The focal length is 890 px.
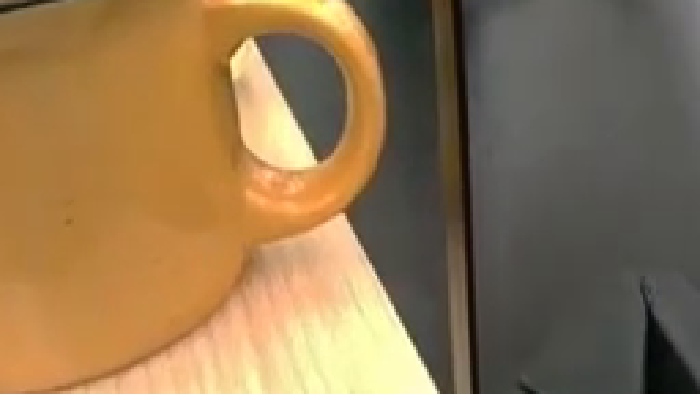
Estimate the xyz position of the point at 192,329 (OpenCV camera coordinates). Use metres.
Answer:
(-0.038, 0.034, 0.243)

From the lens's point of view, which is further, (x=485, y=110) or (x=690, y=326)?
(x=485, y=110)

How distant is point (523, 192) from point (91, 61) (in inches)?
7.96

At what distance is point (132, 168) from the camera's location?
0.210m

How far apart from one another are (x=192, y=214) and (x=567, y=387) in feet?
0.539

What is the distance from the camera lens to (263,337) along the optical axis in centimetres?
23.8

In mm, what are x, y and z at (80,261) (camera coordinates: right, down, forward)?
(-57, 14, 213)

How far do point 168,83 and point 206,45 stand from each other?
15mm

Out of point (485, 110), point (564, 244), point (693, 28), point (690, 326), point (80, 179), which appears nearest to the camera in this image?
point (690, 326)

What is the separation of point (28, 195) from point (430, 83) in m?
0.271

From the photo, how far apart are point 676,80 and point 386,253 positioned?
0.191 meters

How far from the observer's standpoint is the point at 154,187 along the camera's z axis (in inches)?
8.48

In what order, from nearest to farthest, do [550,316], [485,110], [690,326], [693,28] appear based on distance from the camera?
[690,326]
[550,316]
[485,110]
[693,28]

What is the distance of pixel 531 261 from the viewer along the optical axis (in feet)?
1.031

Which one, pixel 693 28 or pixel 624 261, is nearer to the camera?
pixel 624 261

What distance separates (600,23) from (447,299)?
25.6 cm

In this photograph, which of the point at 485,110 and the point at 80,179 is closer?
the point at 80,179

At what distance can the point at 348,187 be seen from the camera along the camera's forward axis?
24.3 centimetres

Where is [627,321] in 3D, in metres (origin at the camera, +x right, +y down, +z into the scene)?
(0.027, 0.013, 0.085)

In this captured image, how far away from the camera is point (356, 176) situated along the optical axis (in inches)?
9.51

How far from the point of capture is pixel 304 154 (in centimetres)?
31.8

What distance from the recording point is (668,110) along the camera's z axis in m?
0.395

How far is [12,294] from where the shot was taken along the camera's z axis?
0.212 meters
